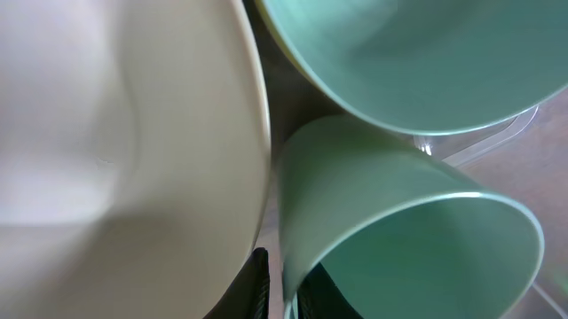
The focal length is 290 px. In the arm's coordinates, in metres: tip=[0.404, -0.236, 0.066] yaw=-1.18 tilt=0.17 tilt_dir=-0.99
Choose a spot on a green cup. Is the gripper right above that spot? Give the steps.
Green cup: pixel (435, 66)
Where the gripper would land: (264, 182)
Offset right in the image ~ 0.061 m
Offset up in the image ~ 0.059 m
Image right, in the arm's axes = (cos(yaw), sin(yaw)) = (cos(-1.18), sin(-1.18)) = (0.381, -0.925)
Image up, in the arm's axes = (-sin(yaw), cos(yaw)) = (0.925, 0.381)
Move = offset right * image right + offset up * image up = 0.061 * (0.381, -0.925) + 0.059 * (0.925, 0.381) = (0.078, -0.034) m
Target = tip + move = (0.404, -0.236) + (0.078, -0.034) = (0.482, -0.270) m
Length of the move = sqrt(0.078**2 + (-0.034)**2) = 0.085 m
Lined up (within 0.02 m)? 0.085 >= 0.02, so no
